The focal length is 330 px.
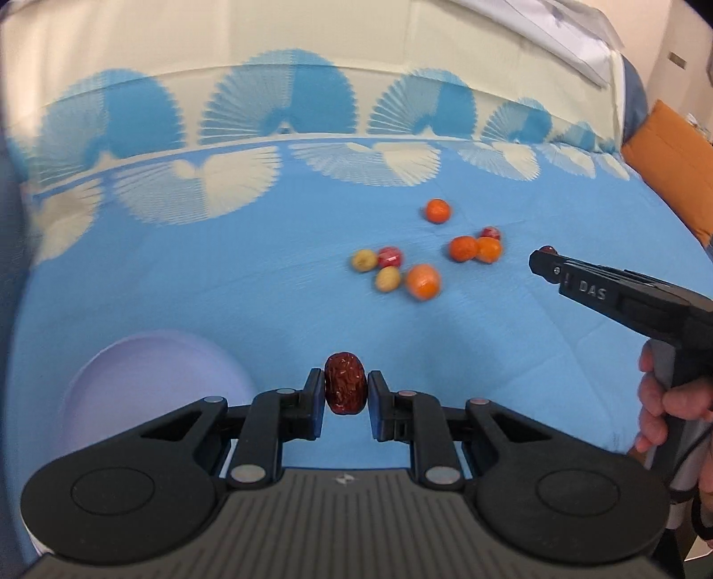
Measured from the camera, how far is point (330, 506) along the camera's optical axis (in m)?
0.051

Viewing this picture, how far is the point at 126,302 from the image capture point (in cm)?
31.5

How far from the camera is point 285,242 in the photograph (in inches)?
15.61

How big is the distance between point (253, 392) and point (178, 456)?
9.06 inches

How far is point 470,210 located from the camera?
1.592ft

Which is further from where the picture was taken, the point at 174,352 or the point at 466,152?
the point at 466,152

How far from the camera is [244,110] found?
45.3cm

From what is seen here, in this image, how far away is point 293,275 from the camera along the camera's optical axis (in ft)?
1.206

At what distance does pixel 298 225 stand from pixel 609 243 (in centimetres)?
59.6

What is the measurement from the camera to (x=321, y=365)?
305 millimetres

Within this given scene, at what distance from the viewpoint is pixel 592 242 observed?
49.3 centimetres

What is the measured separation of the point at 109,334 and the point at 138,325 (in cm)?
3.8

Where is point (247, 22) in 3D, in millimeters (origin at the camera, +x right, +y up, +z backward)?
(-152, 416, -354)

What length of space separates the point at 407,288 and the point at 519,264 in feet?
0.615

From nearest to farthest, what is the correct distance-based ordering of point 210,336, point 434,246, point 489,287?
point 210,336
point 489,287
point 434,246

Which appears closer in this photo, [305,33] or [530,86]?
[305,33]

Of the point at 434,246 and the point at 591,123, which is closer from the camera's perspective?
the point at 434,246

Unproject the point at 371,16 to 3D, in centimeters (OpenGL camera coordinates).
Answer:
(4.0, 47.9, -41.4)

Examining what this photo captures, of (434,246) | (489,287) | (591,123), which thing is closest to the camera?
(489,287)

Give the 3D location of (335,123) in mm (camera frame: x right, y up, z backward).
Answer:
(-22, 311, -534)

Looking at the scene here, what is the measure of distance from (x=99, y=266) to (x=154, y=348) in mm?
178

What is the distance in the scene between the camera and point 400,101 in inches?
21.52

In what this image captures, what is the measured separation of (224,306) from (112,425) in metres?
0.171
